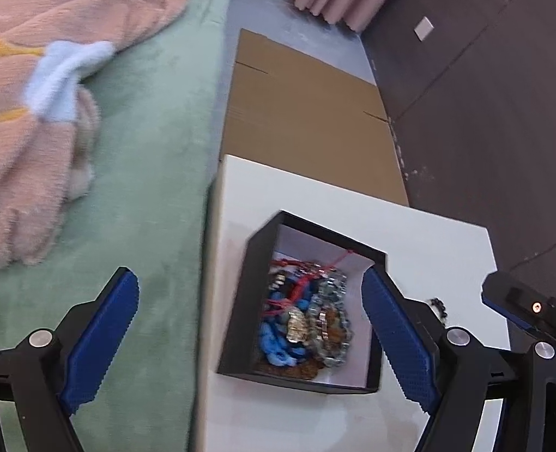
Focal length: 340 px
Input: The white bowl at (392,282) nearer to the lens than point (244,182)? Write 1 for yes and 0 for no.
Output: I don't see a white bowl.
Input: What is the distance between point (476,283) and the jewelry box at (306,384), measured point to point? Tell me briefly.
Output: Around 343 millimetres.
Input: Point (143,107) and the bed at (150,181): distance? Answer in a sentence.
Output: That's roughly 86 millimetres.
